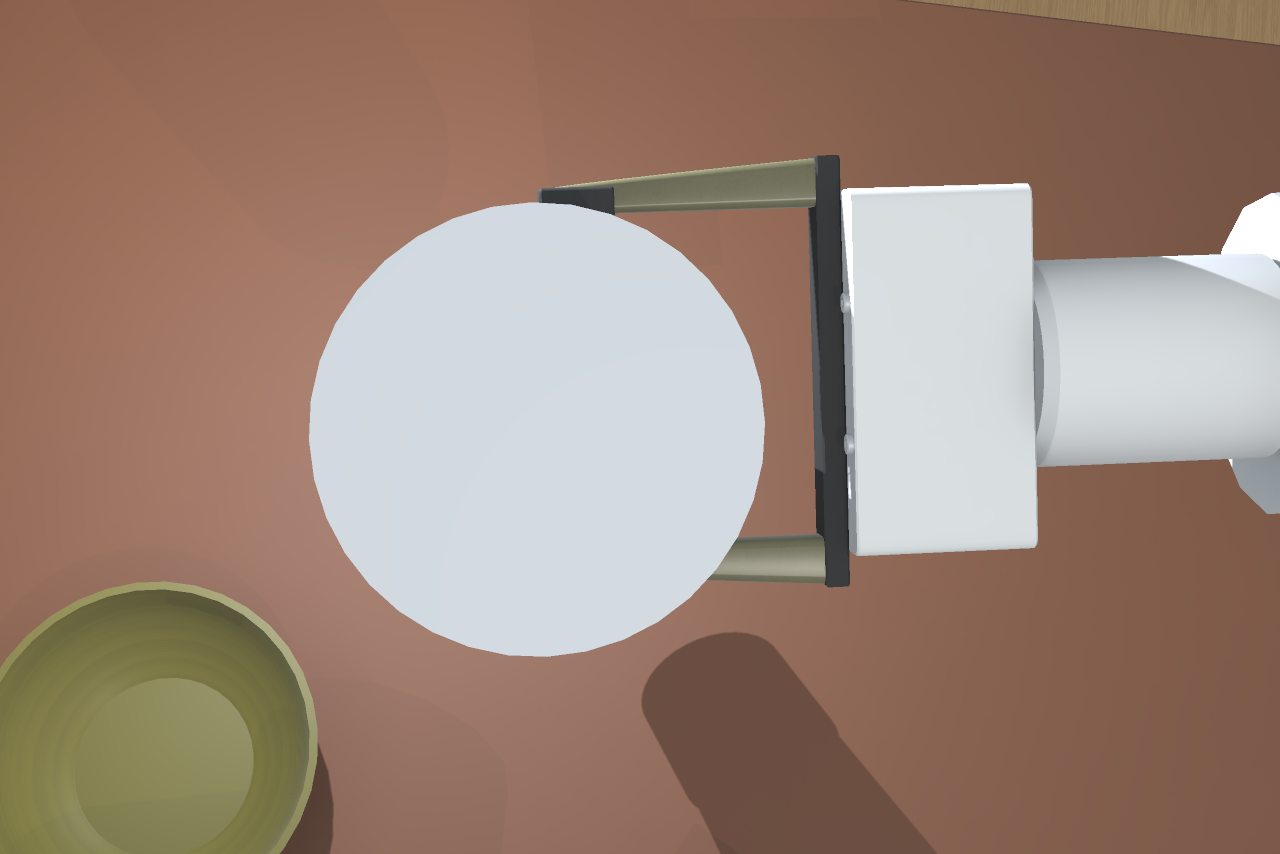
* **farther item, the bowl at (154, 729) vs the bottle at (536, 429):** bowl
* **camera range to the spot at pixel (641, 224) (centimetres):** 81
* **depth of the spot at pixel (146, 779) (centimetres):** 74
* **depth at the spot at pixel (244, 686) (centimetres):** 74
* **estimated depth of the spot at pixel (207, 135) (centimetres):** 83
